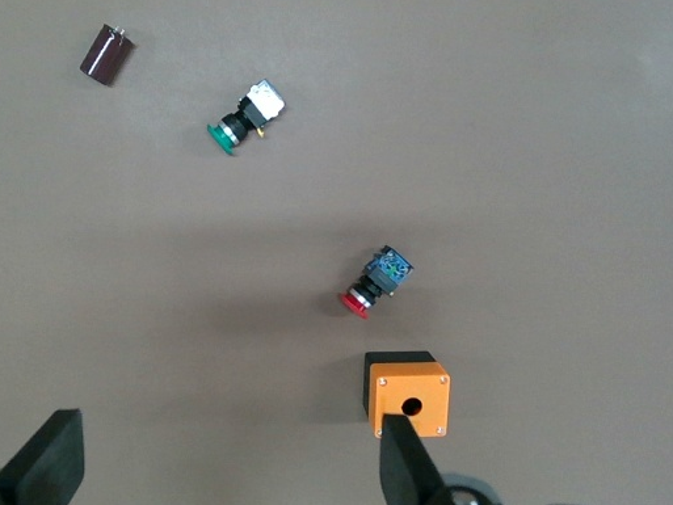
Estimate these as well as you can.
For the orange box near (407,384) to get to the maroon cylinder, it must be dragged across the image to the left.
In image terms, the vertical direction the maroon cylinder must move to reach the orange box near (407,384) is down.
